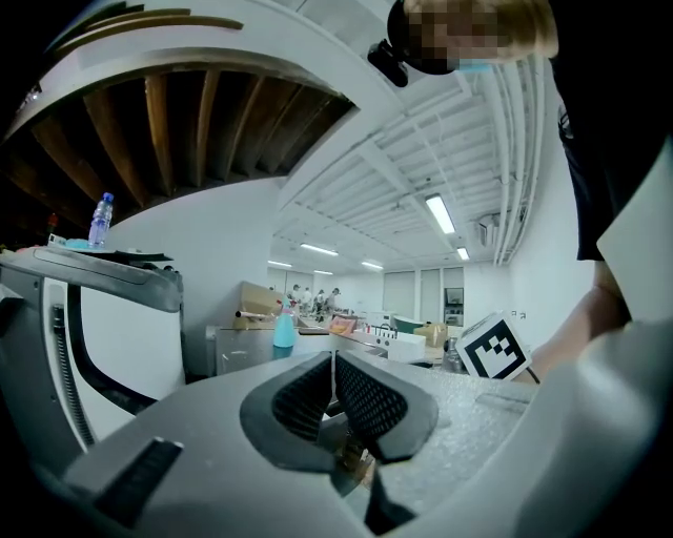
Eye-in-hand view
The point at (348, 236) is how far from the camera?

3.95 meters

What's the z-distance of the point at (246, 287) from the camera?

1.54 meters

Which of the two, the point at (357, 156) or the point at (353, 302), is further from the camera?

The point at (353, 302)

Quick one: depth of the point at (233, 229)?

1.53 meters

If I'm looking through this camera, how far away is the point at (308, 174)?

1.70 meters

Work out how far the point at (308, 174) is from the point at (357, 156).

0.62 meters

Could you estimate how far the point at (308, 239) is from the camera?

4.38 meters

